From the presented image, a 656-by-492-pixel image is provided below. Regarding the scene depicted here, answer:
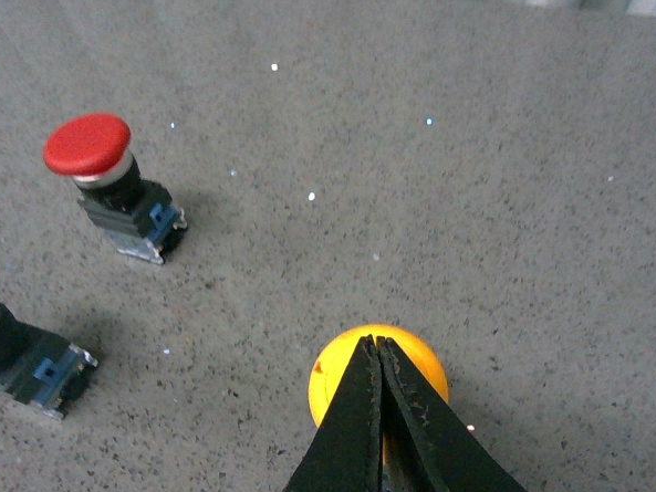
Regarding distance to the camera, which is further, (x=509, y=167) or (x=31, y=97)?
(x=31, y=97)

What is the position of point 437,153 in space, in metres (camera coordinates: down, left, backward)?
(-0.060, -0.071, -0.288)

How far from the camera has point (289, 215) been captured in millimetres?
266

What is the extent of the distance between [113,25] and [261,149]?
0.257 metres

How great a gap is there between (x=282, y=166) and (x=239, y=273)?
8.5 cm

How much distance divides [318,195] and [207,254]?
0.076 m

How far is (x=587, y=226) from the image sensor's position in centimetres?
24.4

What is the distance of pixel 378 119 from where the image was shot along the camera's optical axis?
1.025ft

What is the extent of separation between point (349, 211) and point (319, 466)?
0.209m

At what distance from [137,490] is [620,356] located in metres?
0.222

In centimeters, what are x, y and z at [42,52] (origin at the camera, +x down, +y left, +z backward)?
(-18.3, 27.0, -41.2)

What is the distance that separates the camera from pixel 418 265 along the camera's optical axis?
238 millimetres

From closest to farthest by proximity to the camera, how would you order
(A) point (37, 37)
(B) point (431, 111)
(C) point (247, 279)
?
(C) point (247, 279) → (B) point (431, 111) → (A) point (37, 37)

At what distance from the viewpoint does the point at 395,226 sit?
25.5cm

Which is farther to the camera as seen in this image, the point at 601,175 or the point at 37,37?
the point at 37,37

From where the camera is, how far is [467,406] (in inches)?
7.62

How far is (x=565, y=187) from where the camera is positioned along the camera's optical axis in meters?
0.262

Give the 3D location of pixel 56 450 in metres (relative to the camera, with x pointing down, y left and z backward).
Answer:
(0.093, 0.123, -0.195)

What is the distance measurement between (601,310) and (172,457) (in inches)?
8.37

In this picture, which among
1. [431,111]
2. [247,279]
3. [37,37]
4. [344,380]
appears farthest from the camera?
[37,37]

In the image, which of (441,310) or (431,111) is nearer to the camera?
(441,310)

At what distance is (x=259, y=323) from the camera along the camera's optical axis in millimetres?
225

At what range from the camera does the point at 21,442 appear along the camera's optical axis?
198 mm
